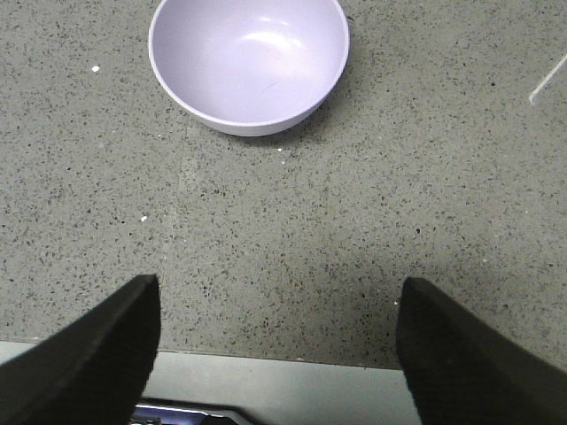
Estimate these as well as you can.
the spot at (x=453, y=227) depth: 31.0 cm
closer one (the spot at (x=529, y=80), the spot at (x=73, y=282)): the spot at (x=73, y=282)
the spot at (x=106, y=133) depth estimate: 33.4 cm
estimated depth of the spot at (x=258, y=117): 32.6 cm
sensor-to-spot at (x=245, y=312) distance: 29.1 cm
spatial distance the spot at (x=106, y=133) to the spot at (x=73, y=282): 11.2 cm
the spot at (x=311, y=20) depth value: 32.3 cm
